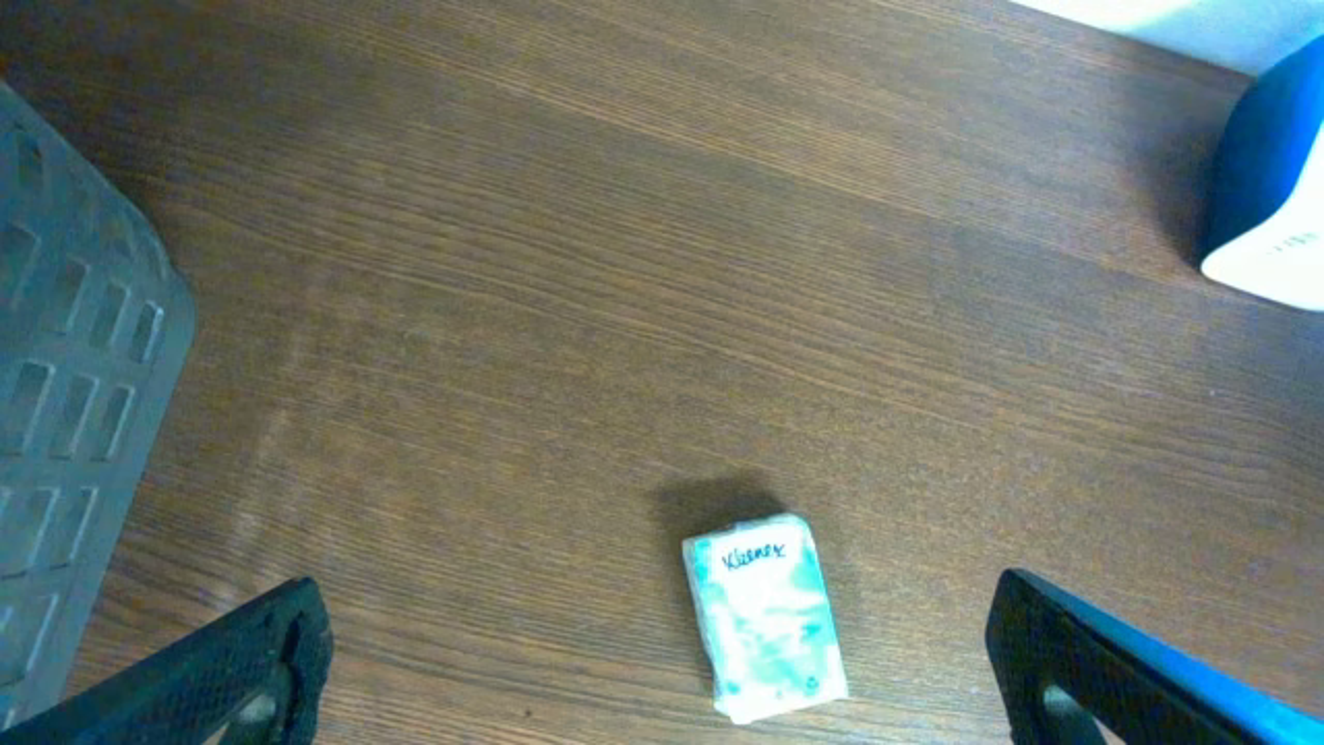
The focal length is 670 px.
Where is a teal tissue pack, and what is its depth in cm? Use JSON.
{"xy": [751, 561], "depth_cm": 27.9}
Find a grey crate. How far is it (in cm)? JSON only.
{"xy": [94, 292], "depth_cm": 21.2}
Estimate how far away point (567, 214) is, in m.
0.330
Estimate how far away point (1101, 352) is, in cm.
35.1
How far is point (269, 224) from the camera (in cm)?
31.1
